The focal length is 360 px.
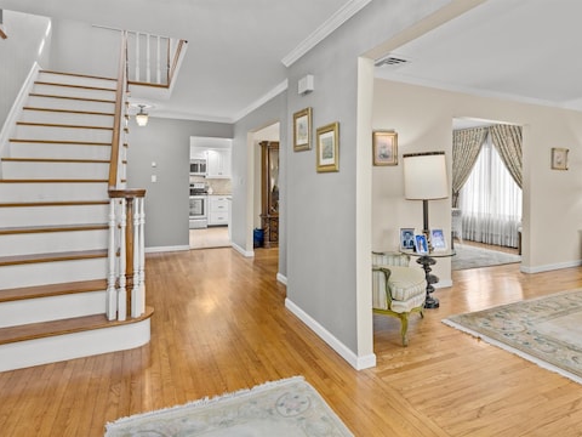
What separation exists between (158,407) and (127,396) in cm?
24

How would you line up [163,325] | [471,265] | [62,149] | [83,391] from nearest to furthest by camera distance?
[83,391], [163,325], [62,149], [471,265]

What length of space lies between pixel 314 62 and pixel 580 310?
3607mm

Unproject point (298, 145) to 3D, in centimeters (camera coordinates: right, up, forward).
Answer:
(8, 69, 341)

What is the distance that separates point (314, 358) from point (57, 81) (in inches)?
193

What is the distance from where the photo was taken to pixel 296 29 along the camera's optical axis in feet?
9.60

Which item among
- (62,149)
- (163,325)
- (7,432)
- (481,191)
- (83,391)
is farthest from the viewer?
(481,191)

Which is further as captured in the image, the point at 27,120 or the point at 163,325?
the point at 27,120

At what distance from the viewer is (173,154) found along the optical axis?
6907 mm

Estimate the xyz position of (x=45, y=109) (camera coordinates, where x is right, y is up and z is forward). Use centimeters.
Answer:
(-284, 126, 431)

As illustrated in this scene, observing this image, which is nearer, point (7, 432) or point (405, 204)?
point (7, 432)

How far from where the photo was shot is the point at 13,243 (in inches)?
120

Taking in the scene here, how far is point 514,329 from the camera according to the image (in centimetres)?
311

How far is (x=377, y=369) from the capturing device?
247cm

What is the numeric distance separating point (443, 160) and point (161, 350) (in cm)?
321

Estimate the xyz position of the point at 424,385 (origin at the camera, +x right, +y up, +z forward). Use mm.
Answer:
(853, -1057, 2255)

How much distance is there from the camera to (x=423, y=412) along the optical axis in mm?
1976

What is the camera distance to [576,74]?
4051 millimetres

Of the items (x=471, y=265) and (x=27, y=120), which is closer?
(x=27, y=120)

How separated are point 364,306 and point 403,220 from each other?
80.3 inches

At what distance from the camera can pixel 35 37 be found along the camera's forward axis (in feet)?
15.4

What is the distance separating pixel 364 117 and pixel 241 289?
9.09ft

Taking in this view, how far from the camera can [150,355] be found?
2.70 meters
